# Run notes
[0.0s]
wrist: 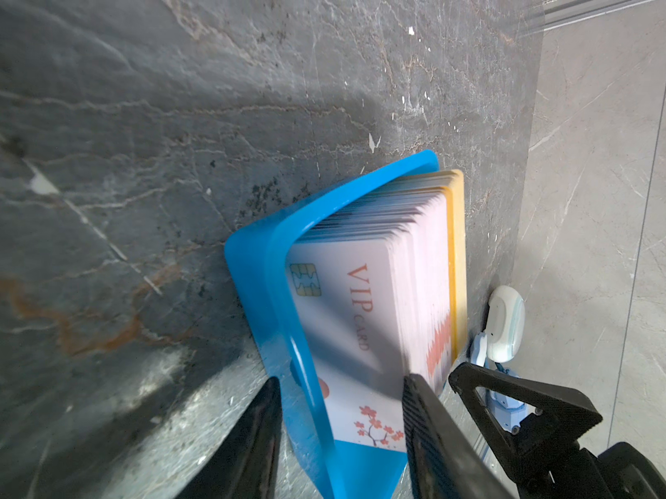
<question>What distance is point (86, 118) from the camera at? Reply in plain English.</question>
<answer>Somewhere near 2.6 inches.</answer>
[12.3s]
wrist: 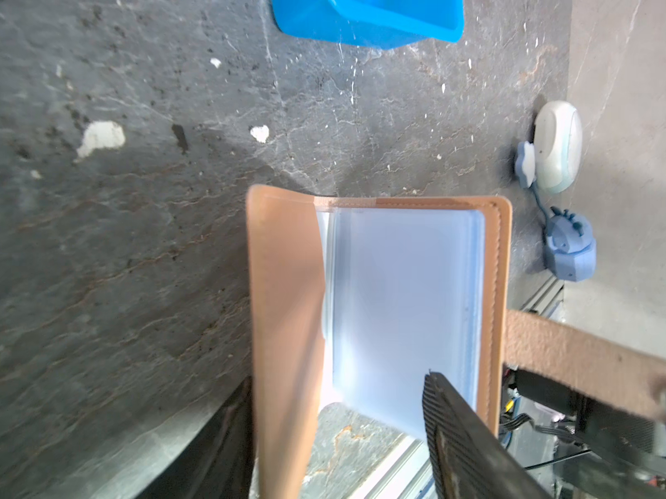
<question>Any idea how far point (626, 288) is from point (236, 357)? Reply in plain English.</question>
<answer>I'd say 26.0 inches.</answer>
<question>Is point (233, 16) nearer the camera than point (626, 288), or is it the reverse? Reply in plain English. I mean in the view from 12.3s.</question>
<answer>Pretty sure it's point (233, 16).</answer>
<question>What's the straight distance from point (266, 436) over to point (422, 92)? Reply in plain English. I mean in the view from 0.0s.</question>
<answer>~7.6 inches</answer>
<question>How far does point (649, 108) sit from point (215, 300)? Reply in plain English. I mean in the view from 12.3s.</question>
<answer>Straight line: 26.0 inches.</answer>
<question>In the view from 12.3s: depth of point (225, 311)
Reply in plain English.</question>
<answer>Estimated at 4.5 inches.</answer>
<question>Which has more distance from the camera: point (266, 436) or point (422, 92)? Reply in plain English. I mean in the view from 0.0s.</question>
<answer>Point (422, 92), it's more distant.</answer>
